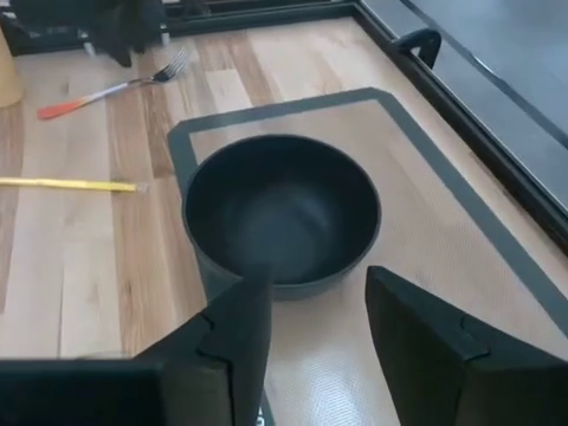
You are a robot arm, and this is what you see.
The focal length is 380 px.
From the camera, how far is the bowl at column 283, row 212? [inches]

It's about 14 in away.

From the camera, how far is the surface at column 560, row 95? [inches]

It's about 87 in away.

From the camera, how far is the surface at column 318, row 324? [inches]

It's about 12 in away.

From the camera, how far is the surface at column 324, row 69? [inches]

It's about 21 in away.

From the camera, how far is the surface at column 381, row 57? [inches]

It's about 22 in away.

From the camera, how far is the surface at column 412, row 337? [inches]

It's about 3 in away.

